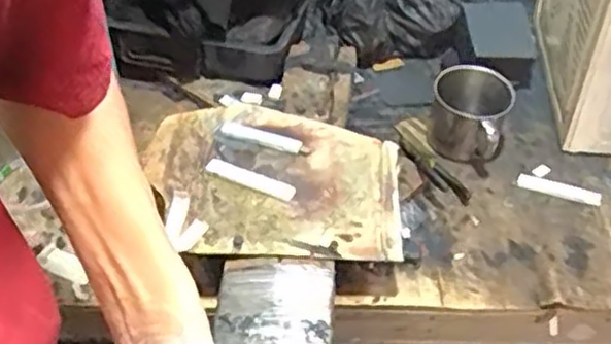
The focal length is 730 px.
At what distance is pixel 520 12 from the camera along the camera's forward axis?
35.50 inches

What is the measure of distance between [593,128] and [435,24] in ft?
0.756

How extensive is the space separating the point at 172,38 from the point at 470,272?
0.435 metres

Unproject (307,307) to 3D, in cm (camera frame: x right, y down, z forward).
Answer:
(0.2, 11.2, 59.8)

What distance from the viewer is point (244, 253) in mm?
632

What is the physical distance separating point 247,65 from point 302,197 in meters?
0.227

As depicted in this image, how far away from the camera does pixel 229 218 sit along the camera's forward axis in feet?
2.158

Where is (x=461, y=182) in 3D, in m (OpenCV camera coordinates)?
(0.166, 0.012, 0.774)

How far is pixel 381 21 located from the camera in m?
0.904

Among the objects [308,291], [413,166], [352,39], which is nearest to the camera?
[308,291]

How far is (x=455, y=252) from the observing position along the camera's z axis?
0.704 m

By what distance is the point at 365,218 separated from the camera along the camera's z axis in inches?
26.04

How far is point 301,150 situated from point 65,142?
30.5 centimetres

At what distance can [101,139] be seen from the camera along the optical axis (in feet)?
1.442

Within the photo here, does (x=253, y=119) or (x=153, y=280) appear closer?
(x=153, y=280)

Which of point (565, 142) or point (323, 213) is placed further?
point (565, 142)

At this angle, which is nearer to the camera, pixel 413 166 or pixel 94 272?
pixel 94 272

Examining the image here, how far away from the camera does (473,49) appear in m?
0.847

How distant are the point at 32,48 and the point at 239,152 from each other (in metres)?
0.334

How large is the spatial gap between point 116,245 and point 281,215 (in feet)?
0.803

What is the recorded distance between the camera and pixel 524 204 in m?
0.746

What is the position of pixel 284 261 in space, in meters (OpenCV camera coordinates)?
(-0.018, 0.077, 0.627)

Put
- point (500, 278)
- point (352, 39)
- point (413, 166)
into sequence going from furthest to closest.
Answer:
point (352, 39) → point (413, 166) → point (500, 278)
